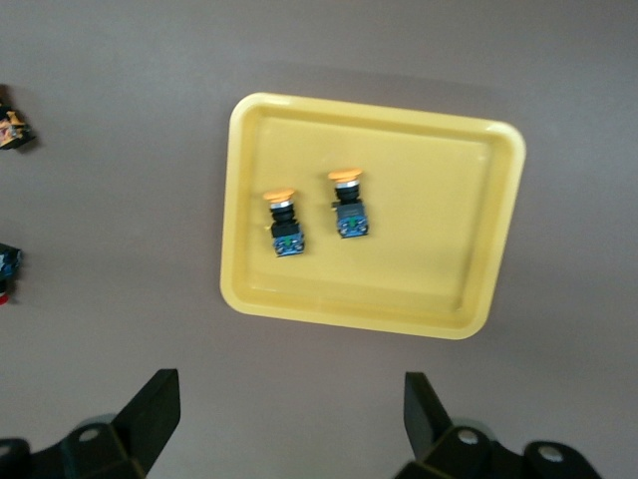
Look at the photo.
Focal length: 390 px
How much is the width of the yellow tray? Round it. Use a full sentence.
In reality, the yellow tray is 33 centimetres wide.
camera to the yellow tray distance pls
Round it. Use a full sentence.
The range from the camera to the yellow tray is 49 centimetres.
